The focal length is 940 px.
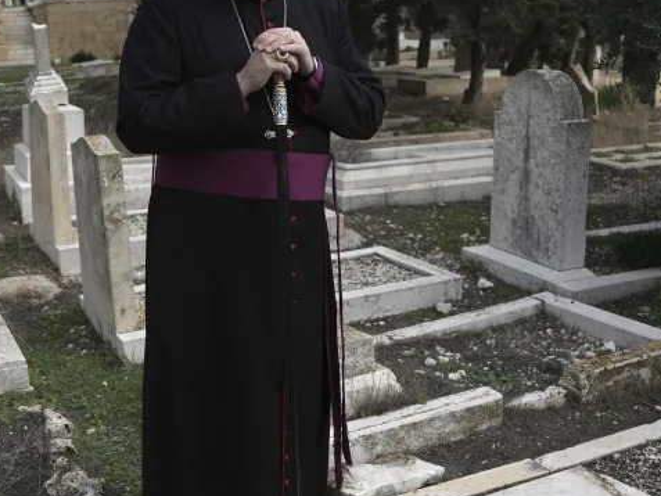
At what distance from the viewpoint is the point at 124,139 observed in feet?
8.93

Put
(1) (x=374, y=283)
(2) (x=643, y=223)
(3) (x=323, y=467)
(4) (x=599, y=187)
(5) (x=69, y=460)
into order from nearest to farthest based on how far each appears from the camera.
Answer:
(3) (x=323, y=467) → (5) (x=69, y=460) → (1) (x=374, y=283) → (2) (x=643, y=223) → (4) (x=599, y=187)

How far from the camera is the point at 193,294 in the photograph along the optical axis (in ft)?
9.63

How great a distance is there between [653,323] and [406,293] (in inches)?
63.0

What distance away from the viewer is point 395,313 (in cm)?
638

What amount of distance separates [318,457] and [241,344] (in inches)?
23.7

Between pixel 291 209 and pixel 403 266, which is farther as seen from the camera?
pixel 403 266

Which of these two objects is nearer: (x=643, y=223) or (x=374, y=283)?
(x=374, y=283)

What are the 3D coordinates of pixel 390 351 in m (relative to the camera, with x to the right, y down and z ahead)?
(0.35, 0.61, 5.58)

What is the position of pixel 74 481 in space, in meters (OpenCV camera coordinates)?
(-1.01, 0.92, 3.69)

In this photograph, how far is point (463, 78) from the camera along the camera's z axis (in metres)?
17.5

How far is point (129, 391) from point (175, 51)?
2.60 metres

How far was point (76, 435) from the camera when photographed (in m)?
4.38

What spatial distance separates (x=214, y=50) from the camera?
2789 mm

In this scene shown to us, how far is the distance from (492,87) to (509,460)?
42.4 feet

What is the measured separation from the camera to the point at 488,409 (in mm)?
4576

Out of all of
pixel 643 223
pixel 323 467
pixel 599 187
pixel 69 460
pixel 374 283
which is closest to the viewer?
pixel 323 467

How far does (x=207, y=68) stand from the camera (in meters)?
2.79

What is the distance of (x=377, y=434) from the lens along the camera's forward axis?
4.21 metres

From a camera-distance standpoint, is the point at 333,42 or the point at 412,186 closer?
the point at 333,42

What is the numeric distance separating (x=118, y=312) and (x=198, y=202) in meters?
2.70

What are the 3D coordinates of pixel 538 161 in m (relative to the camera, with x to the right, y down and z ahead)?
(1.49, -0.62, 6.86)

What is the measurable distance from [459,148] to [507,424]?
6.54m
